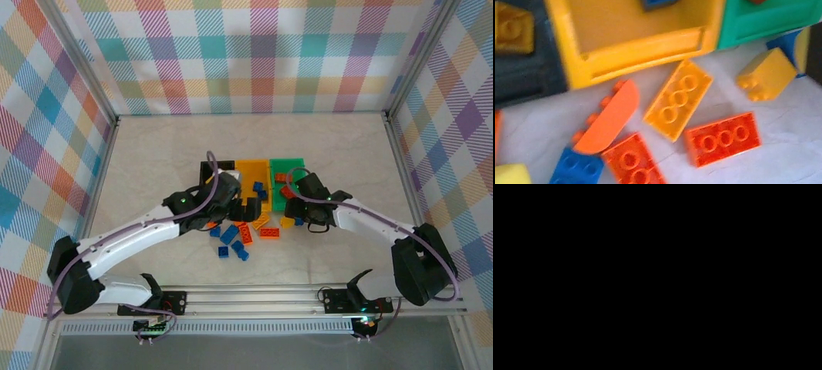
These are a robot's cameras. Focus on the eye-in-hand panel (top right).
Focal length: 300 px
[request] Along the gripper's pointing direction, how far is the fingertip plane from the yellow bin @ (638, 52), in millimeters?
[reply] 139 millimeters
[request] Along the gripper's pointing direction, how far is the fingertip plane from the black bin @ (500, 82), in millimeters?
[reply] 100 millimeters
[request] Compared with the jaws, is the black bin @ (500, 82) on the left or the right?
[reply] left
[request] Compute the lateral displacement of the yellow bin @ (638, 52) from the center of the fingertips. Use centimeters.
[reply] left 3.1 centimeters
